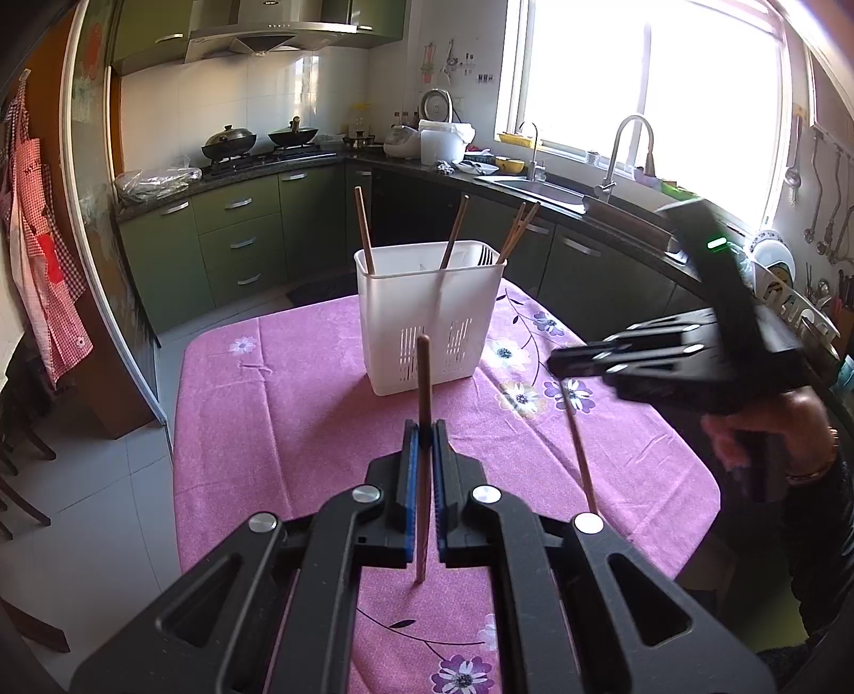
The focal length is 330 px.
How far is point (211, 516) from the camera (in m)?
0.237
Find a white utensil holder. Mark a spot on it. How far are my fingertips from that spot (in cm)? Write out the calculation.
Where the fingertips would meet: at (422, 436), depth ~ 13.1 cm
White utensil holder: at (410, 297), depth ~ 29.7 cm
Forward = object depth - fingertip depth = 29.7 - 13.1 = 16.6 cm
Right of the fingertips ~ -1.1 cm
Down from the fingertips ~ -8.3 cm
Distance = sqrt(forward**2 + right**2 + down**2) = sqrt(16.6**2 + (-1.1)**2 + (-8.3)**2) = 18.6 cm
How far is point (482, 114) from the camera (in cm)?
142.8
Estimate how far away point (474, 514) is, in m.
0.076
